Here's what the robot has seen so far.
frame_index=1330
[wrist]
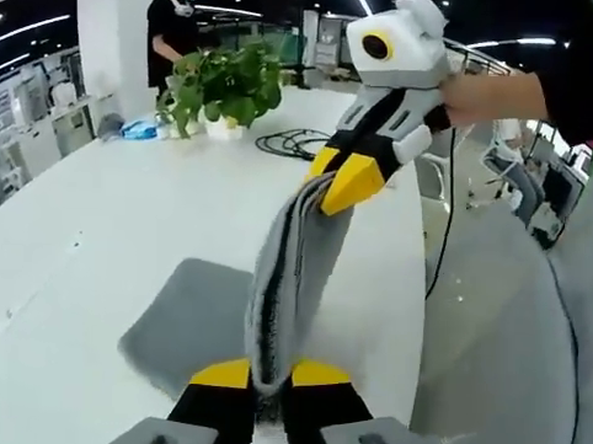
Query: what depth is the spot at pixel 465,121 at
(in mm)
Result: 210
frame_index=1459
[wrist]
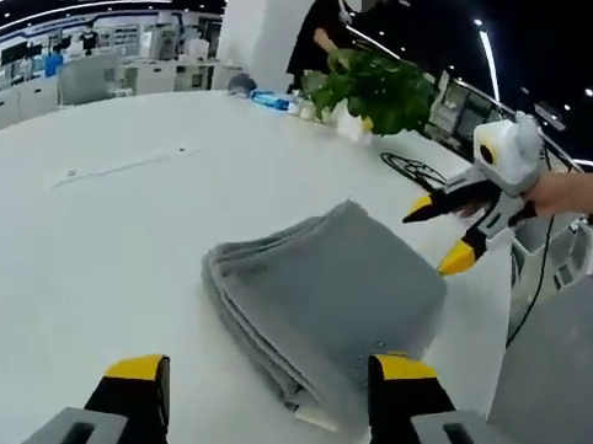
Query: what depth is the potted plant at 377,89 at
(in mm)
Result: 615
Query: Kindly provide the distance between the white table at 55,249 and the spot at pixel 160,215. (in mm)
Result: 134
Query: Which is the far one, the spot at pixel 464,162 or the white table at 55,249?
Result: spot at pixel 464,162
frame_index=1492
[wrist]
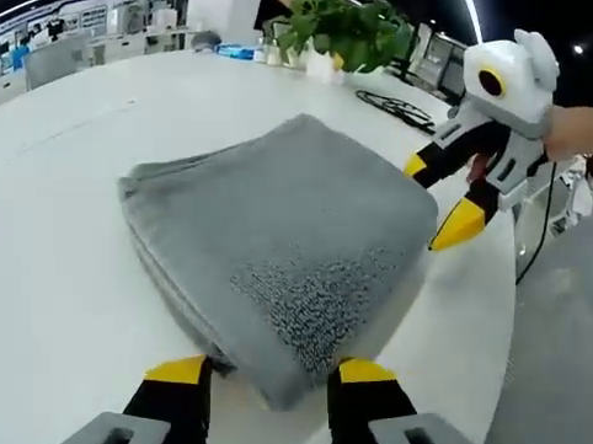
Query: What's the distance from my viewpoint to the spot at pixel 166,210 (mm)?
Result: 129
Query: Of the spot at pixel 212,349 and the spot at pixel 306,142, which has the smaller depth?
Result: spot at pixel 212,349
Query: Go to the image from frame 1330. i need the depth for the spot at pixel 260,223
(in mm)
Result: 448
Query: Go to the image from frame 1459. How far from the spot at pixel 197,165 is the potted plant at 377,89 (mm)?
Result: 514
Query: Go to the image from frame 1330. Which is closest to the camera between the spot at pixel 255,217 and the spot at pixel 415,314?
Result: spot at pixel 415,314
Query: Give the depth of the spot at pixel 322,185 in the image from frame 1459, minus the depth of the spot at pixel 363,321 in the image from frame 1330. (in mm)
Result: 131
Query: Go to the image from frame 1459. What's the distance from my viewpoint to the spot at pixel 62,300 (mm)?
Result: 150
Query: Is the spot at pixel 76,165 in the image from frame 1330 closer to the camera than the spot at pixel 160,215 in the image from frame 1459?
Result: no
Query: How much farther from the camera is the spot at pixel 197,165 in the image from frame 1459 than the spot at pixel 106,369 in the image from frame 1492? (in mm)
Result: 297
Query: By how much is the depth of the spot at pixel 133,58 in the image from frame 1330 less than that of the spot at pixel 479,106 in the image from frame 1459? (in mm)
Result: 2610
